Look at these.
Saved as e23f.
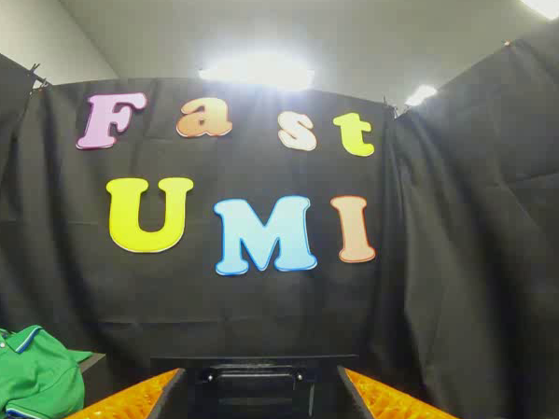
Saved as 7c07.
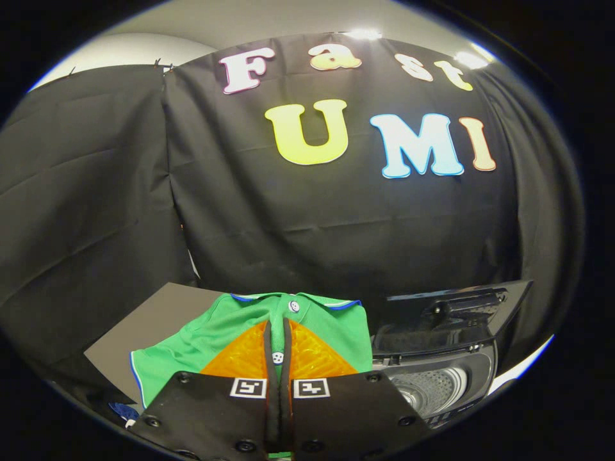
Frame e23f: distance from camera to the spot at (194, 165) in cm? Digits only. 114.6
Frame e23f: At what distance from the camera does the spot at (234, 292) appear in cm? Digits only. 99.3
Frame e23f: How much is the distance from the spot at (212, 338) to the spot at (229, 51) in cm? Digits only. 269.3
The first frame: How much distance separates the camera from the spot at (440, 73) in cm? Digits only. 245.3
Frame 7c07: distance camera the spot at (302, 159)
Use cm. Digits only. 79.2
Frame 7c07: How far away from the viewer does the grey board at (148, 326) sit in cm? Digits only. 23.9
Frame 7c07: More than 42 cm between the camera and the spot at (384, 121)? yes
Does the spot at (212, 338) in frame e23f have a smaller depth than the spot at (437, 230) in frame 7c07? no
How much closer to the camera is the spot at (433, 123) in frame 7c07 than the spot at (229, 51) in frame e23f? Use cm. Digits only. 183.7
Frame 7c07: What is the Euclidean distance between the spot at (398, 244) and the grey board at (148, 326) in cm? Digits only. 87.4
